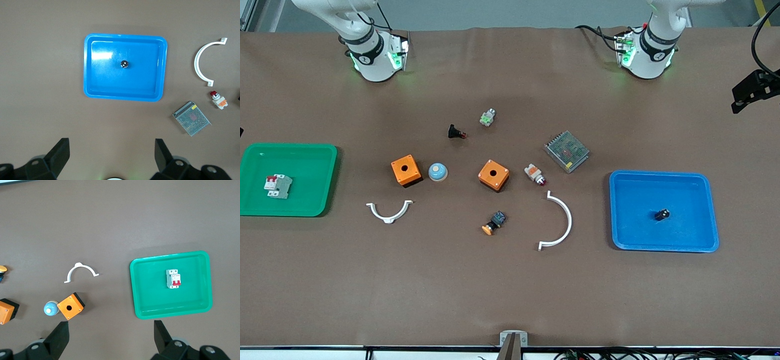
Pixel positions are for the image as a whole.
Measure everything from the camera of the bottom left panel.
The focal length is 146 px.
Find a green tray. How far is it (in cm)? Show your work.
Pixel: (136, 288)
Opposite edges: (132, 290), (211, 280)
Apparent size = √((211 − 132)² + (290 − 280)²) = 80 px
Actual size ≈ 33.4 cm
Distance = focal length × actual size / apparent size = 146 × 33.4 / 80 = 61.0 cm
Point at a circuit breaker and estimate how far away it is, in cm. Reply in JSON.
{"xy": [173, 279], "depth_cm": 56.8}
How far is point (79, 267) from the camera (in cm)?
63.0
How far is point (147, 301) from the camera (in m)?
0.642
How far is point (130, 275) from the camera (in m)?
0.633
